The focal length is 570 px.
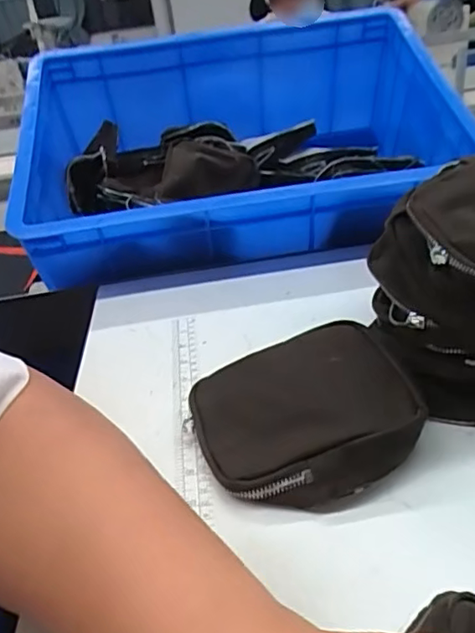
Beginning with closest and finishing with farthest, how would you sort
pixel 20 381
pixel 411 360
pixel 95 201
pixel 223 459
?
pixel 20 381 → pixel 223 459 → pixel 411 360 → pixel 95 201

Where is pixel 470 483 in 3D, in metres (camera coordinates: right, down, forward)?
(0.131, 0.094, 0.322)

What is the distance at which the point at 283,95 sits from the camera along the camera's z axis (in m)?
0.863

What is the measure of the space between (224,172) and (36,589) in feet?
1.620

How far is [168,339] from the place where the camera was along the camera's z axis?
1.682 ft

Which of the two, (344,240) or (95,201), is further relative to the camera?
(95,201)

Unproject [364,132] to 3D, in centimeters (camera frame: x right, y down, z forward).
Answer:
(20.4, -29.4, 88.9)

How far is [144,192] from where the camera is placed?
67.5 cm

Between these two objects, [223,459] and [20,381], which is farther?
[223,459]

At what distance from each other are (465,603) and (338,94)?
747 mm

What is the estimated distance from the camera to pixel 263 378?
0.376 meters

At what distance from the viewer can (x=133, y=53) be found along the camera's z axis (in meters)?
0.844

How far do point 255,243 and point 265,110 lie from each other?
0.382 metres

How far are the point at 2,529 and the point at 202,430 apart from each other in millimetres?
137

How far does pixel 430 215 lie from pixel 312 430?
15.5 cm

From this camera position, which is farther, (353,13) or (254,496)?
(353,13)

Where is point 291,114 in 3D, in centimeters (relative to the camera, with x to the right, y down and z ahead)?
(8.6, -32.6, 89.6)

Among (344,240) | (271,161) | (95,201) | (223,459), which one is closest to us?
(223,459)

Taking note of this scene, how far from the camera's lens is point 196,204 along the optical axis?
0.569 meters

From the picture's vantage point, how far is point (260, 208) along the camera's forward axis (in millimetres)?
585

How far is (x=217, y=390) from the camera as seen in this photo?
1.279 ft

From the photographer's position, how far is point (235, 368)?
39.9 cm

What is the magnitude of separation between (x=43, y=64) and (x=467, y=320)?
663mm
